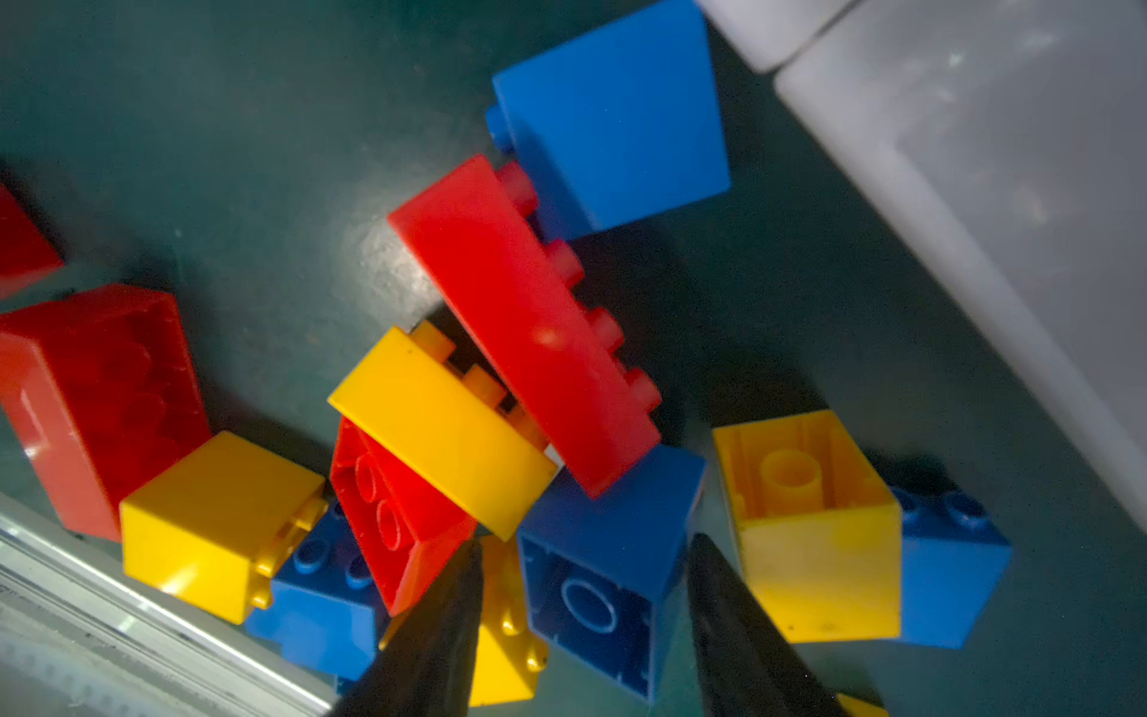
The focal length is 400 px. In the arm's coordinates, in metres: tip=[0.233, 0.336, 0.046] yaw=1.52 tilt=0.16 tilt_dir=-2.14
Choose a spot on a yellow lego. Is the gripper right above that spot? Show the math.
Yellow lego: at (224, 514)
Going straight down, the gripper lands at: (570, 563)
Offset right in the image ≈ -0.104 m
Offset up in the image ≈ -0.008 m (measured parallel to the ground, though from here the point appears above the landing spot)
Image right, in the arm's axes = (cos(yaw), sin(yaw)) = (cos(1.52), sin(1.52)) = (0.051, 0.999)
Image up, in the arm's axes = (-sin(yaw), cos(yaw)) = (-0.999, 0.051)
Move = offset right * image right + offset up * image up = -0.104 * (0.051, 0.999) + (-0.008) * (-0.999, 0.051) = (0.003, -0.104) m
Target = tip + move = (0.233, 0.336) + (0.003, -0.104) = (0.236, 0.232) m
Distance to move = sqrt(0.003^2 + (-0.104)^2) = 0.104 m
Lined up (within 0.02 m)? 0.104 >= 0.02, so no
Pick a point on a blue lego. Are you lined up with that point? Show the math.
Blue lego: at (607, 115)
Going straight down, the gripper lands at: (570, 563)
Offset right in the image ≈ 0.004 m
Offset up in the image ≈ 0.090 m
Image right, in the arm's axes = (cos(yaw), sin(yaw)) = (cos(1.52), sin(1.52)) = (0.051, 0.999)
Image up, in the arm's axes = (-sin(yaw), cos(yaw)) = (-0.999, 0.051)
Move = offset right * image right + offset up * image up = 0.004 * (0.051, 0.999) + 0.090 * (-0.999, 0.051) = (-0.090, 0.009) m
Target = tip + move = (0.233, 0.336) + (-0.090, 0.009) = (0.143, 0.345) m
Distance to move = sqrt((-0.090)^2 + 0.009^2) = 0.090 m
Lined up (within 0.02 m)? 0.090 >= 0.02, so no
